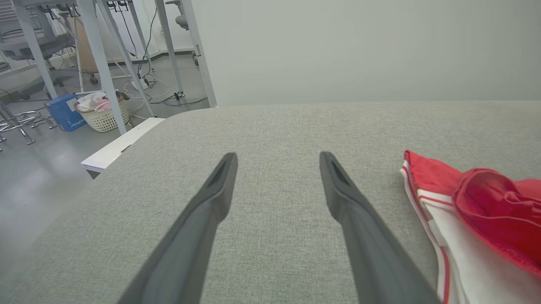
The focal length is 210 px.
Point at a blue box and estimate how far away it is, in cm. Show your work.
Pixel: (70, 120)
Opposite edges: (58, 96), (73, 130)
Size in the image = sqrt((73 - 58)**2 + (130 - 96)**2) = 37 px
Physical size ~ 22.9 cm
Depth = focal length * physical size / size in the image = 210 * 22.9 / 37 = 130.0 cm
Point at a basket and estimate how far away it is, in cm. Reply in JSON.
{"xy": [100, 119], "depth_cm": 120.2}
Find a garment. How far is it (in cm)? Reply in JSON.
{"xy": [482, 278], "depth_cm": 14.8}
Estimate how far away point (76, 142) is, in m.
1.249
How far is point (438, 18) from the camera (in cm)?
50.4
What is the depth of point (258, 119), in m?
0.403
